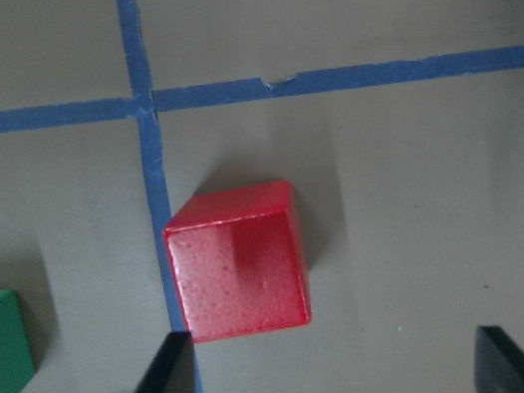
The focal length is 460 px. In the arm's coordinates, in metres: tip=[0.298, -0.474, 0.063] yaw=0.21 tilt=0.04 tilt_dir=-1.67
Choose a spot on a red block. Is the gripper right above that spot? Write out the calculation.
Red block: at (233, 240)
Going straight down, the gripper lands at: (323, 273)
Gap right in the picture ~ -0.035 m
Gap up in the picture ~ 0.031 m
Picture right, in the arm's axes = (cos(yaw), sin(yaw)) = (cos(0.21), sin(0.21)) = (0.978, 0.208)
Picture up, in the arm's axes = (-sin(yaw), cos(yaw)) = (-0.208, 0.978)
Move = gap right * picture right + gap up * picture up = -0.035 * (0.978, 0.208) + 0.031 * (-0.208, 0.978) = (-0.041, 0.023) m
New position = tip + move = (0.298, -0.474) + (-0.041, 0.023) = (0.257, -0.451) m
Distance to move = sqrt((-0.041)**2 + 0.023**2) = 0.047 m
Lined up (within 0.02 m)? 0.047 >= 0.02, so no
